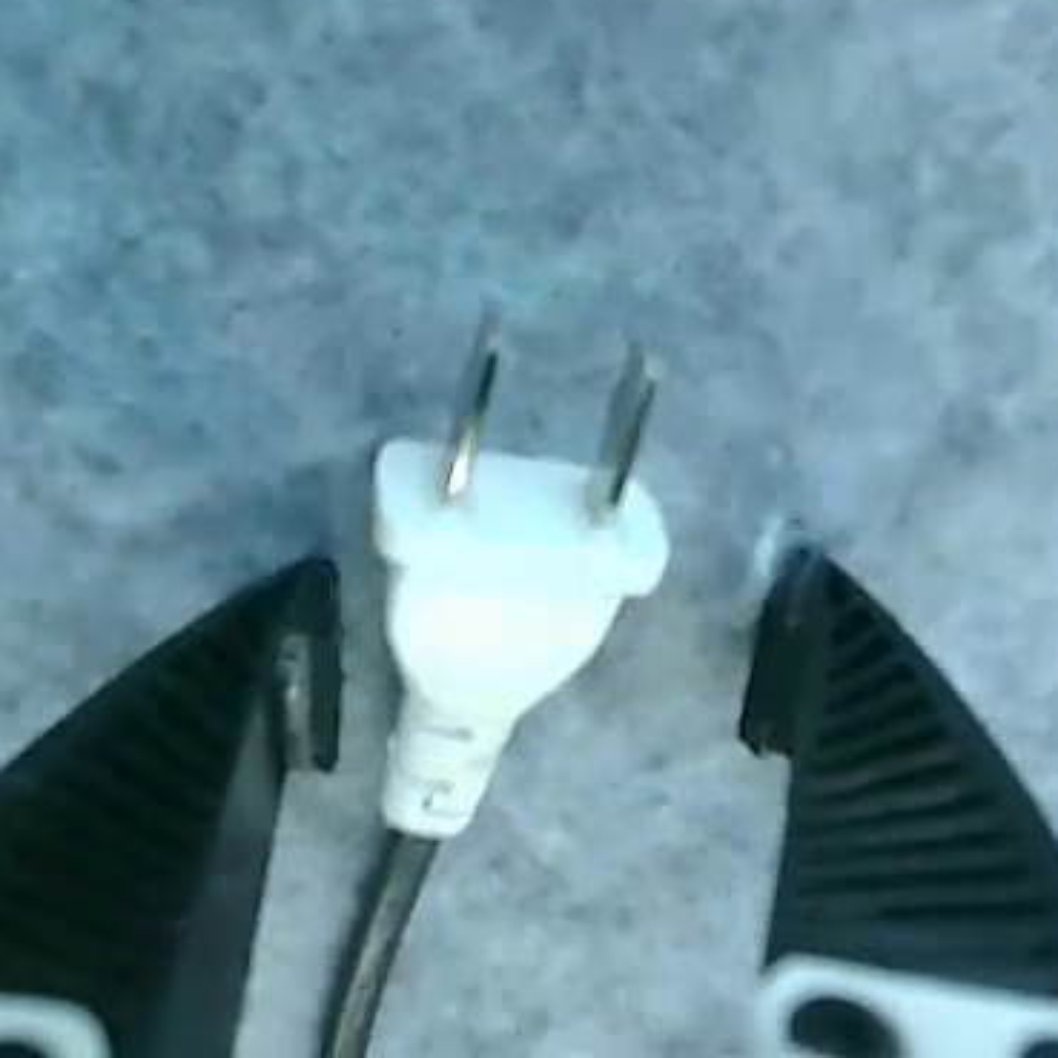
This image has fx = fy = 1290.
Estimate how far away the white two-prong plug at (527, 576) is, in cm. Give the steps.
Actual size: about 2.1 cm
Edge pixels: (390, 581), (662, 573)
Size in pixels = sqrt((662 - 390)^2 + (581 - 573)^2) = 272 px
Distance = focal length * actual size / size in pixels = 1290 * 2.1 / 272 = 10.0 cm
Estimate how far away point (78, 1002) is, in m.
0.079
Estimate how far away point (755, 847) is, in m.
0.127
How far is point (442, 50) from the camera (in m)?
0.093
